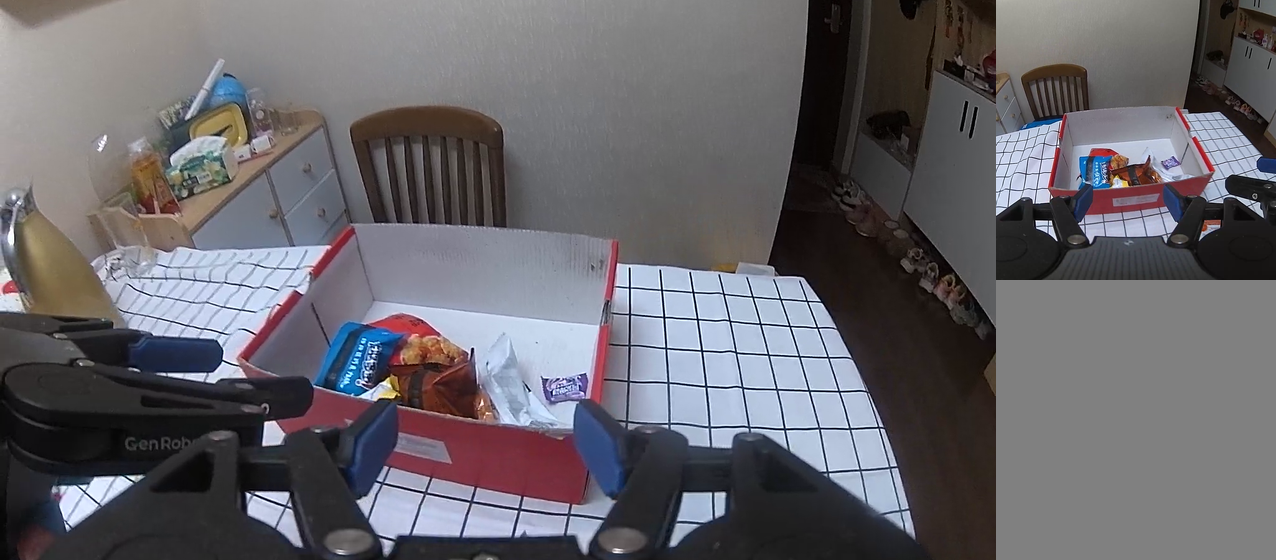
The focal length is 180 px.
Along the viewing direction, how far away is the wooden chair near (1055, 90)?
103 cm
How far from the camera would you say the orange wrapper near (1212, 225) is?
28 cm
How much further from the camera does the small purple candy near (1169, 162) appear to be than the red cardboard box near (1130, 201)?
13 cm
distance from camera to the blue snack bag near (1094, 171)?
32 cm
